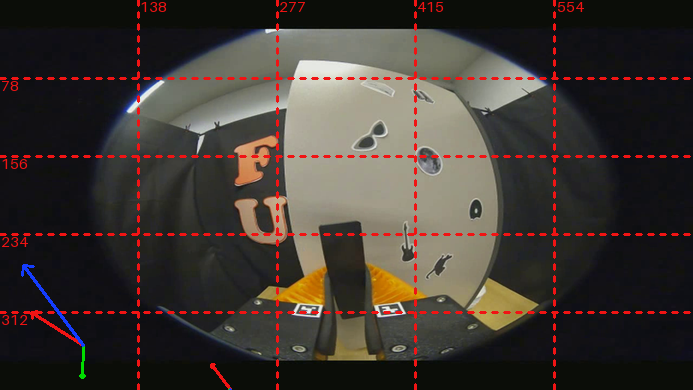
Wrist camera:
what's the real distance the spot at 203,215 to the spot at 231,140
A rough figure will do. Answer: roughly 59 centimeters
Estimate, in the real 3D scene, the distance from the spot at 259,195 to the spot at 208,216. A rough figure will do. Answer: roughly 43 centimeters
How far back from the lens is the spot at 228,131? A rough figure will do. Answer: roughly 90 centimeters
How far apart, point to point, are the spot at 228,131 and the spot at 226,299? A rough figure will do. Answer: roughly 136 centimeters
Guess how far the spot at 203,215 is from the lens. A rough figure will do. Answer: roughly 82 centimeters
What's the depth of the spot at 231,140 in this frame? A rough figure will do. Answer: roughly 89 centimeters
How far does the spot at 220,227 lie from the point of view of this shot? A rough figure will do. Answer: roughly 87 centimeters
